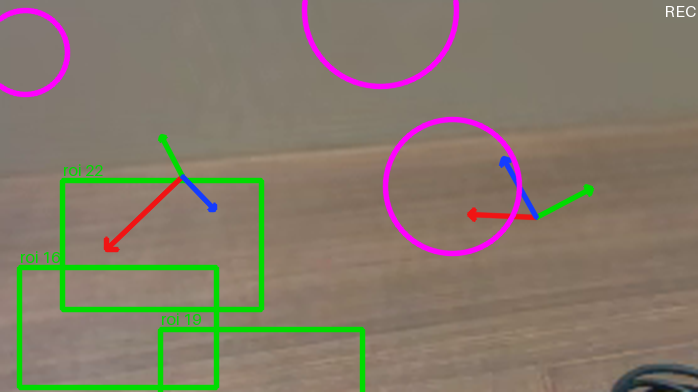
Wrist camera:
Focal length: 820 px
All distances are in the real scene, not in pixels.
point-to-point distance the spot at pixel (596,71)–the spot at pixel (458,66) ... 106 mm
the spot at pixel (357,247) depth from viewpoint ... 496 mm
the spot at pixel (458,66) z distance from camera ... 605 mm
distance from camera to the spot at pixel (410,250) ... 485 mm
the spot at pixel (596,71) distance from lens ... 602 mm
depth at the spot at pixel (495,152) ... 596 mm
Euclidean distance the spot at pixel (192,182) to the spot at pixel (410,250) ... 192 mm
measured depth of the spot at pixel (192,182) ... 604 mm
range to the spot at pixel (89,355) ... 434 mm
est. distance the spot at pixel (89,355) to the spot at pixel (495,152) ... 309 mm
